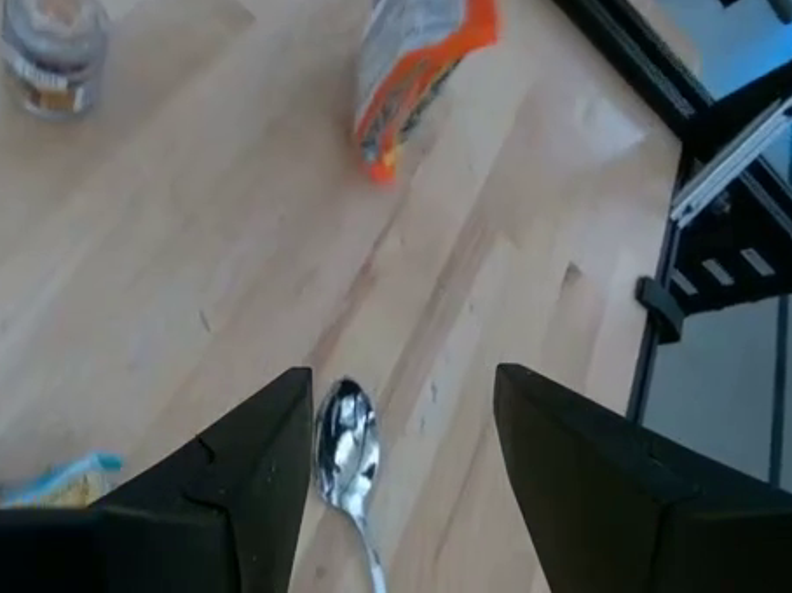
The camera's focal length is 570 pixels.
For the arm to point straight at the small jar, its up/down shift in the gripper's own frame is 0.068 metres up.
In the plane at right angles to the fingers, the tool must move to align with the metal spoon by 0.012 metres left and 0.113 metres down.
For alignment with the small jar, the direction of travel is left.
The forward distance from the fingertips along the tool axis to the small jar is 0.147 metres.
